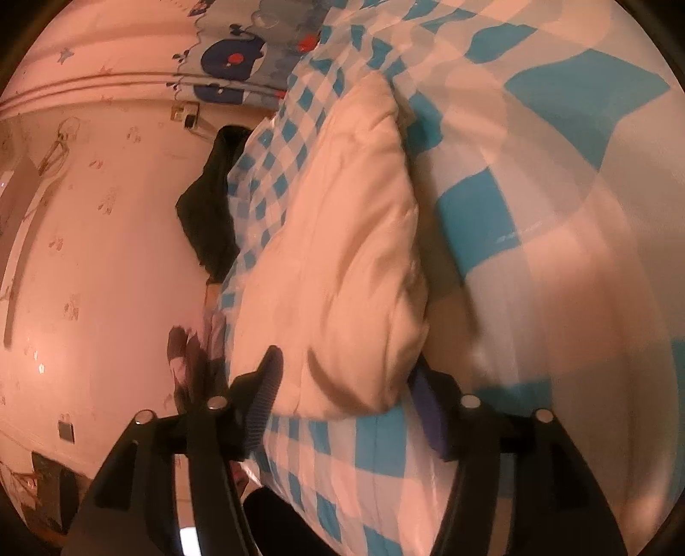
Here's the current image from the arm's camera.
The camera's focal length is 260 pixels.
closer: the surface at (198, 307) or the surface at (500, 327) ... surface at (500, 327)
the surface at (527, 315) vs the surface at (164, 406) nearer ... surface at (527, 315)
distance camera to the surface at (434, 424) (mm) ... 77
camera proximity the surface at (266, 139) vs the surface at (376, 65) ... surface at (376, 65)
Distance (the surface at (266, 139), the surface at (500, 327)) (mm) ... 827
